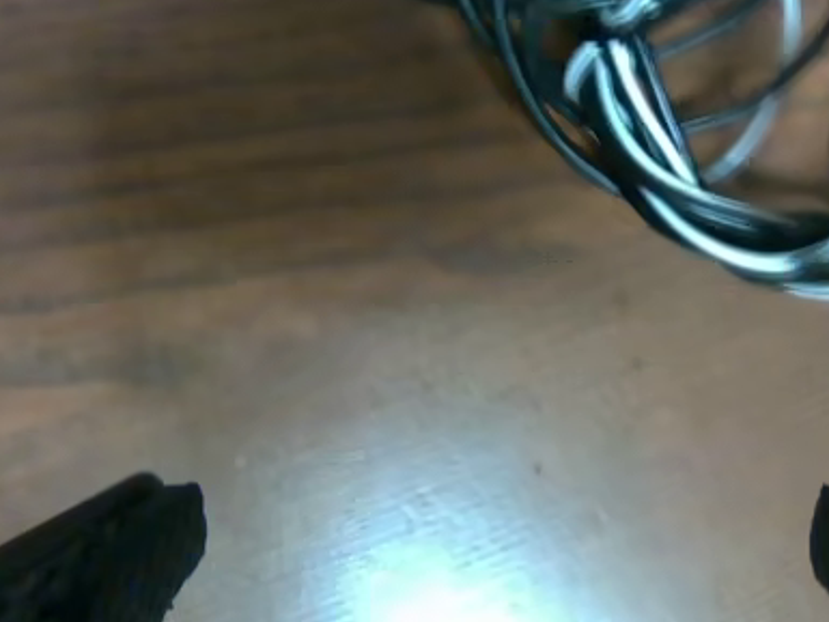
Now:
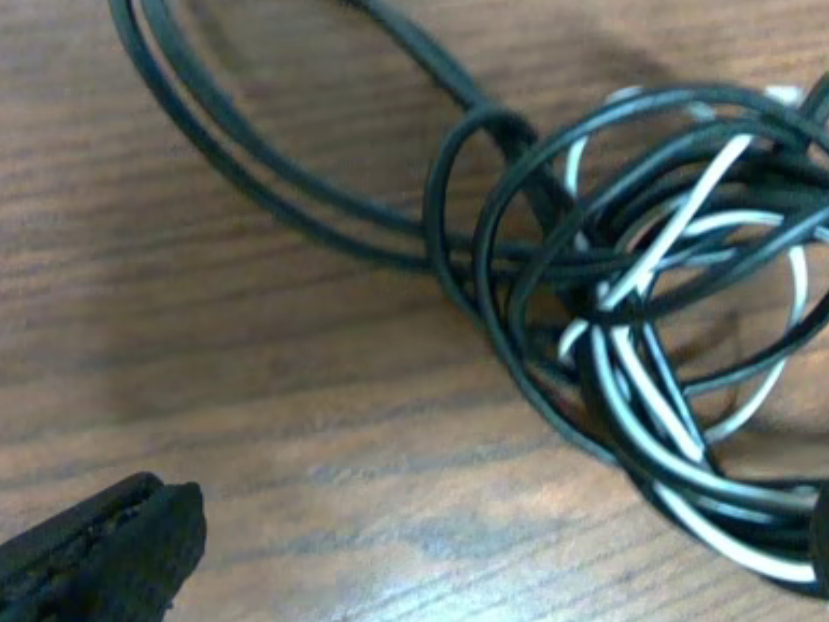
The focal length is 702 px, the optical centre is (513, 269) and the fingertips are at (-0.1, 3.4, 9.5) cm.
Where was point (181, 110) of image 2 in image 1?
out of view
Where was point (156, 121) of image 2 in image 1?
out of view
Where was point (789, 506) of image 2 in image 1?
[773, 221]
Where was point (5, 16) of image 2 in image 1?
out of view
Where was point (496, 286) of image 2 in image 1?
[510, 12]
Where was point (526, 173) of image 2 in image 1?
out of view
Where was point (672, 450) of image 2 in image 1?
[667, 169]
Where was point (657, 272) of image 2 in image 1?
out of view
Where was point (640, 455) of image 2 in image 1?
[635, 169]
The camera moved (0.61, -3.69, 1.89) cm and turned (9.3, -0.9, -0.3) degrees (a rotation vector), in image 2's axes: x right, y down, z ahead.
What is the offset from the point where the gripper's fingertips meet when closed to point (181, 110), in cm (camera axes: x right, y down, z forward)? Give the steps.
Match in image 1: out of view, so can't triangulate
Depth ≈ 16.9 cm
Right of the camera = (x - centre x) · depth / focal length = (181 - 513) · 16.9 / 702 = -8.0 cm
Down from the camera = (y - centre y) · depth / focal length = (110 - 269) · 16.9 / 702 = -3.8 cm
From the fingertips = (right, down, depth) - fingertips = (-8.0, -3.8, 16.9) - (-0.1, 3.4, 9.5) = (-7.9, -7.2, 7.4) cm
Is that point where the fingertips would close? no
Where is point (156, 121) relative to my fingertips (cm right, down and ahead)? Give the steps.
Match in image 1: out of view, so can't triangulate
Depth ≈ 17.2 cm
Right of the camera = (x - centre x) · depth / focal length = (156 - 513) · 17.2 / 702 = -8.7 cm
Down from the camera = (y - centre y) · depth / focal length = (121 - 269) · 17.2 / 702 = -3.6 cm
From the fingertips = (right, down, depth) - fingertips = (-8.7, -3.6, 17.2) - (-0.1, 3.4, 9.5) = (-8.6, -7.0, 7.7) cm
Is that point where the fingertips would close? no
